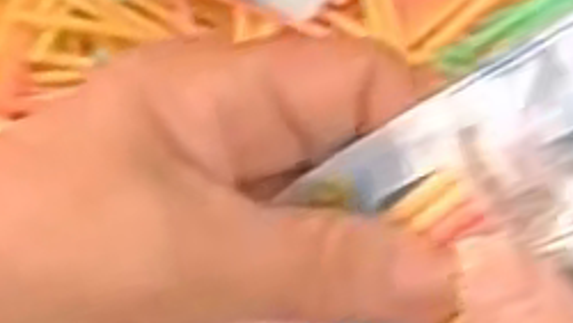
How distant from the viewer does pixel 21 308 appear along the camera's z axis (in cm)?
24.3

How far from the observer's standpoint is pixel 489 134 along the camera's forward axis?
0.236m

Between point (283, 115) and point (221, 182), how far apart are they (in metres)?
0.018

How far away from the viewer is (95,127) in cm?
25.2

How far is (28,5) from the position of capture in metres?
0.368

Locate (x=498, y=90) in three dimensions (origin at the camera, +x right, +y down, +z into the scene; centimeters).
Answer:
(3.8, -1.3, 23.3)

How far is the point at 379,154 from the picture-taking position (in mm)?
261

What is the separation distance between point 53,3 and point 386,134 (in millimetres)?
147

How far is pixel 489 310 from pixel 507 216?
0.018 m

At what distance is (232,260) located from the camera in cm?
24.4

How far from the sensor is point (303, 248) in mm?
248

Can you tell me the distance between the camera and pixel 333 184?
0.889ft

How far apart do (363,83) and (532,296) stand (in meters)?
0.055

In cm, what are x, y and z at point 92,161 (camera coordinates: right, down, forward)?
(-3.7, 0.0, 24.7)

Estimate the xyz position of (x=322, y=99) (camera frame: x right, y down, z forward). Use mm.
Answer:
(7, -12, 256)

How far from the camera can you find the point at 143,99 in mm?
257
